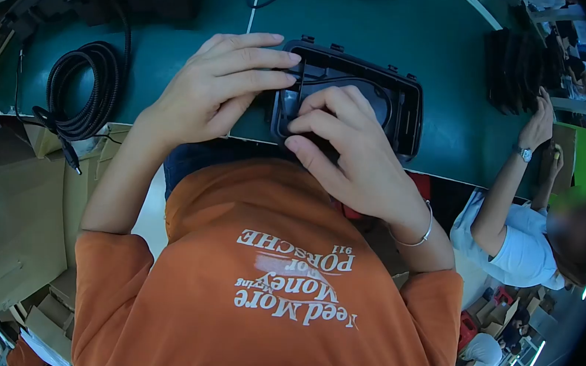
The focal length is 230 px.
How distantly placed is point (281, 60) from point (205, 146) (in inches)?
10.55

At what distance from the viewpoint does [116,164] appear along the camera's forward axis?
19.6cm

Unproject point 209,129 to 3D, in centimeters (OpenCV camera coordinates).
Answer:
(-7.4, -4.7, 18.6)

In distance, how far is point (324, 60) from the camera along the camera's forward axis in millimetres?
224

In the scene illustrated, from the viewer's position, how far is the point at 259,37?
6.67 inches

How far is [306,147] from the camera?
0.190 meters

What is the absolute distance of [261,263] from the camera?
19.1cm

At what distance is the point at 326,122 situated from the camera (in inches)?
6.99

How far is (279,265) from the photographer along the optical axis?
19.5 cm

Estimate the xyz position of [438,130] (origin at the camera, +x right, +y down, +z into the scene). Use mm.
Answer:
(245, -83, 313)

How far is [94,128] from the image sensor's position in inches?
7.34

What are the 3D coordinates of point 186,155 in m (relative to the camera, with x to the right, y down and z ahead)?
(-0.202, -0.051, 0.394)

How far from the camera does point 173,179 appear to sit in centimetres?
40.6
